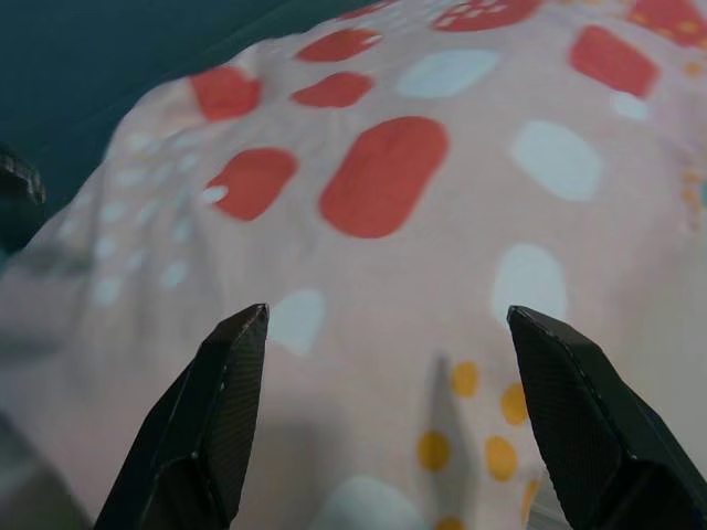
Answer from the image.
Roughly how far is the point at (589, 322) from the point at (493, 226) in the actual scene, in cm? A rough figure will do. Approximately 5 centimetres.
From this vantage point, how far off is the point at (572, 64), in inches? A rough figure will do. Approximately 9 inches.
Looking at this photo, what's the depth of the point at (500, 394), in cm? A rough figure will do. Approximately 15 centimetres.
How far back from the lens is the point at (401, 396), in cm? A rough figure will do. Approximately 15 centimetres.
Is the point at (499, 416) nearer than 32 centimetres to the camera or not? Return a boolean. True
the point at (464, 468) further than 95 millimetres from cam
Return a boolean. True
